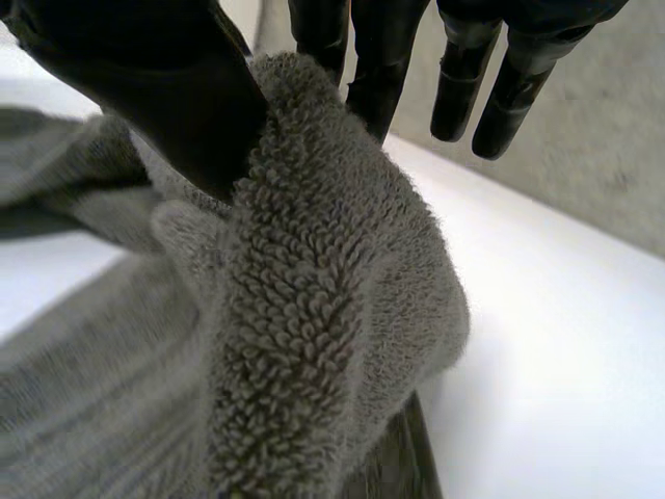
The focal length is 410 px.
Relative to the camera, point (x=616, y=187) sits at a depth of 563 mm.
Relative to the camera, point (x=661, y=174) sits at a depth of 528 mm.
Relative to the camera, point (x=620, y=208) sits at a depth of 564 mm.
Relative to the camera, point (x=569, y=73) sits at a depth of 569 mm.
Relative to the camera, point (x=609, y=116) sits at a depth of 552 mm.
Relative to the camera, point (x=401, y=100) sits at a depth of 744 mm.
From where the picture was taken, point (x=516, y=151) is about 635 mm away.
